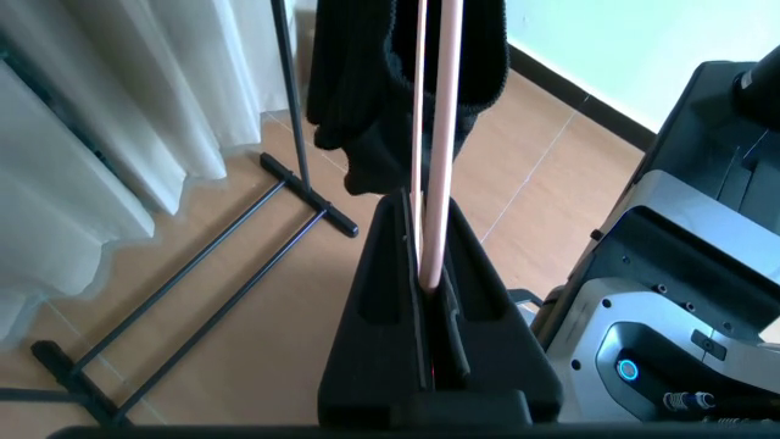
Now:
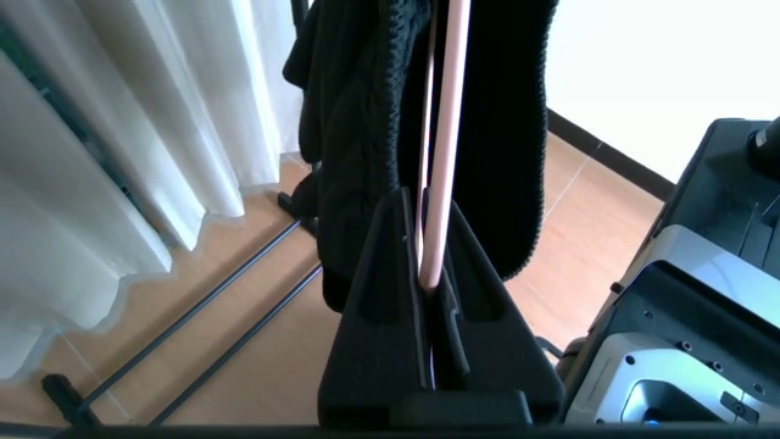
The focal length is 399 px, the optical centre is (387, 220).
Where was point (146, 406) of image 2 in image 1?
[139, 368]
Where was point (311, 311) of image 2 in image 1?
[299, 271]
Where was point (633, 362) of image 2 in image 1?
[609, 305]
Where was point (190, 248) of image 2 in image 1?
[173, 212]
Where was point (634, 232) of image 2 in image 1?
[617, 185]
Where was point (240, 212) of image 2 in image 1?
[222, 174]
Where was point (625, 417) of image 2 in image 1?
[600, 357]
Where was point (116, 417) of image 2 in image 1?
[110, 380]
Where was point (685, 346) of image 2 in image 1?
[660, 289]
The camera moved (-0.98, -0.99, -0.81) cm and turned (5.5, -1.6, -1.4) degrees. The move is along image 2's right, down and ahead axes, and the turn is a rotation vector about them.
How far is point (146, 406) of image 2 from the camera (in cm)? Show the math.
Same point in image 1: (139, 368)
Lens distortion: small
Corrected for the turn = (139, 368) rotated by (-5.5, 1.6, 1.4) degrees = (141, 404)
Shift in x = 141 - 146 = -5 px, too small to triangulate
Depth ~ 95.1 cm
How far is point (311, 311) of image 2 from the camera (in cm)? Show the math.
Same point in image 1: (299, 271)
Lens distortion: small
Corrected for the turn = (299, 271) rotated by (-5.5, 1.6, 1.4) degrees = (308, 308)
Shift in x = 308 - 311 = -3 px, too small to triangulate
Depth ~ 110.3 cm
